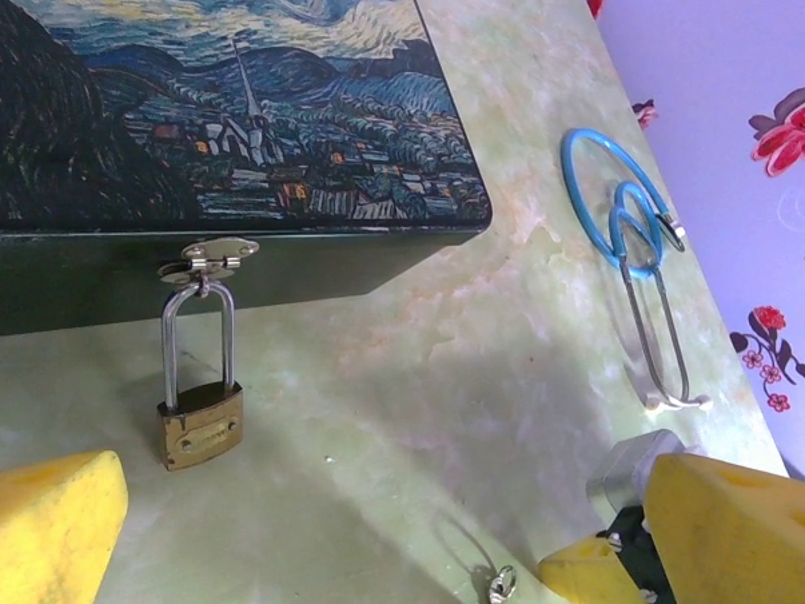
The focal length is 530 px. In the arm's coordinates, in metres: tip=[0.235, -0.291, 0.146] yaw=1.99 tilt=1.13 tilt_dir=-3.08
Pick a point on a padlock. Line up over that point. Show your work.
Padlock: at (200, 422)
Where the gripper would land: (166, 502)
Gap right in the picture ≈ 0.001 m
Gap up in the picture ≈ 0.025 m
Picture right, in the arm's axes = (cos(yaw), sin(yaw)) = (cos(1.99), sin(1.99)) = (-0.407, 0.913)
Picture up, in the arm's axes = (-sin(yaw), cos(yaw)) = (-0.913, -0.407)
Move = gap right × picture right + gap up × picture up = 0.001 × (-0.407, 0.913) + 0.025 × (-0.913, -0.407) = (-0.023, -0.009) m
Goal = tip + move = (0.235, -0.291) + (-0.023, -0.009) = (0.212, -0.300) m
Distance to move = √((-0.023)² + (-0.009)²) = 0.025 m
Lined up before the move (within 0.02 m)? 0.025 ≥ 0.02, so no
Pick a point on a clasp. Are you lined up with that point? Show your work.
Clasp: at (212, 255)
Where the gripper would land: (166, 502)
Gap right in the picture ≈ -0.021 m, after correcting for the viewing angle (in raw pixels, the point is right of the landing spot)
Gap up in the picture ≈ 0.060 m
Picture right, in the arm's axes = (cos(yaw), sin(yaw)) = (cos(1.99), sin(1.99)) = (-0.407, 0.913)
Picture up, in the arm's axes = (-sin(yaw), cos(yaw)) = (-0.913, -0.407)
Move = gap right × picture right + gap up × picture up = -0.021 × (-0.407, 0.913) + 0.060 × (-0.913, -0.407) = (-0.046, -0.044) m
Goal = tip + move = (0.235, -0.291) + (-0.046, -0.044) = (0.189, -0.335) m
Distance to move = √((-0.046)² + (-0.044)²) = 0.064 m
Lined up (within 0.02 m)? 0.064 ≥ 0.02, so no
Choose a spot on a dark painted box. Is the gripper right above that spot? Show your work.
Dark painted box: at (216, 96)
Where the gripper would land: (166, 502)
Gap right in the picture ≈ -0.032 m, after correcting for the viewing angle (in raw pixels, the point is right of the landing spot)
Gap up in the picture ≈ 0.106 m
Picture right, in the arm's axes = (cos(yaw), sin(yaw)) = (cos(1.99), sin(1.99)) = (-0.407, 0.913)
Picture up, in the arm's axes = (-sin(yaw), cos(yaw)) = (-0.913, -0.407)
Move = gap right × picture right + gap up × picture up = -0.032 × (-0.407, 0.913) + 0.106 × (-0.913, -0.407) = (-0.084, -0.072) m
Goal = tip + move = (0.235, -0.291) + (-0.084, -0.072) = (0.151, -0.363) m
Distance to move = √((-0.084)² + (-0.072)²) = 0.111 m
Lined up (within 0.02 m)? 0.111 ≥ 0.02, so no
